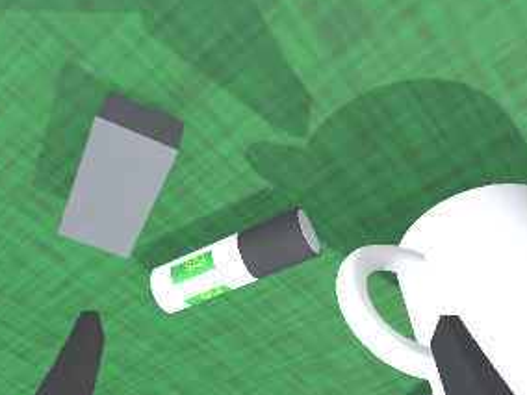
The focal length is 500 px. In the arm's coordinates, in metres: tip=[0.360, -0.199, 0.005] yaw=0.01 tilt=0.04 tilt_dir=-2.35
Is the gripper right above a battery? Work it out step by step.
Battery: at (236, 260)
Spot straight below the gripper: (264, 192)
Error right in the picture ≈ -0.010 m
Error up in the picture ≈ -0.020 m
Picture right, in the arm's axes = (cos(yaw), sin(yaw)) = (cos(0.01), sin(0.01)) = (1.000, 0.010)
Picture up, in the arm's axes = (-sin(yaw), cos(yaw)) = (-0.010, 1.000)
Move = error right × picture right + error up × picture up = -0.010 × (1.000, 0.010) + (-0.020) × (-0.010, 1.000) = (-0.010, -0.020) m
New position = tip + move = (0.360, -0.199) + (-0.010, -0.020) = (0.350, -0.219) m
Length of the move = √((-0.010)² + (-0.020)²) = 0.022 m
Lined up (within 0.02 m)? 0.022 ≥ 0.02, so no
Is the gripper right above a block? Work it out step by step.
Block: at (119, 175)
Spot straight below the gripper: (264, 192)
Error right in the picture ≈ -0.051 m
Error up in the picture ≈ 0.020 m
Picture right, in the arm's axes = (cos(yaw), sin(yaw)) = (cos(0.01), sin(0.01)) = (1.000, 0.010)
Picture up, in the arm's axes = (-sin(yaw), cos(yaw)) = (-0.010, 1.000)
Move = error right × picture right + error up × picture up = -0.051 × (1.000, 0.010) + 0.020 × (-0.010, 1.000) = (-0.051, 0.019) m
New position = tip + move = (0.360, -0.199) + (-0.051, 0.019) = (0.309, -0.180) m
Length of the move = √((-0.051)² + 0.019²) = 0.054 m
Lined up (within 0.02 m)? 0.054 ≥ 0.02, so no
